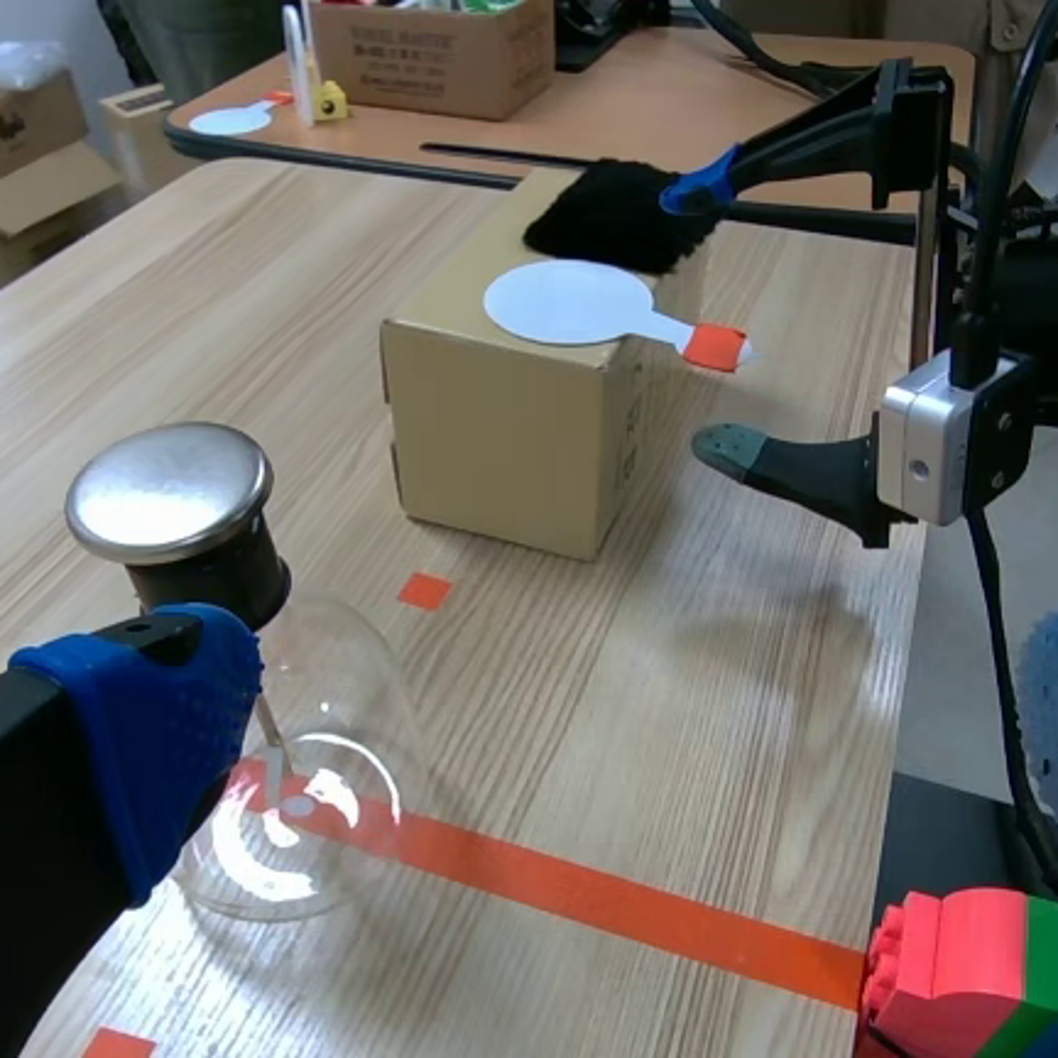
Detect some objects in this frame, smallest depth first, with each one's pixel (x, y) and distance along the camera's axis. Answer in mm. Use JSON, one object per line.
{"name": "clear glass bottle", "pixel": [309, 816], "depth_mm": 316}
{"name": "brown cardboard box", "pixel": [498, 434], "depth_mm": 405}
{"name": "black brush", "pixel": [611, 214], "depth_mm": 440}
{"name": "brown cardboard box", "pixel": [464, 64], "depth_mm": 808}
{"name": "brown cardboard box", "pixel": [145, 160], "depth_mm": 1887}

